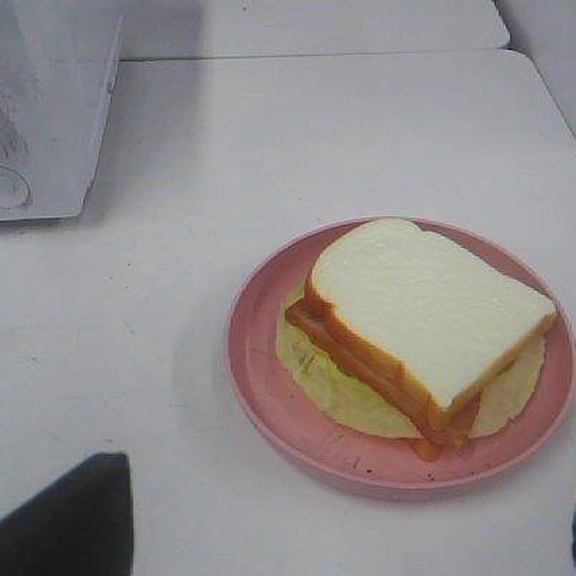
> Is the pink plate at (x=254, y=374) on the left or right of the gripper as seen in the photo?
left
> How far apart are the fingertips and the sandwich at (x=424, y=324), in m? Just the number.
0.286
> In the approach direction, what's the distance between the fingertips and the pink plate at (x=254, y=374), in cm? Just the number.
28.9
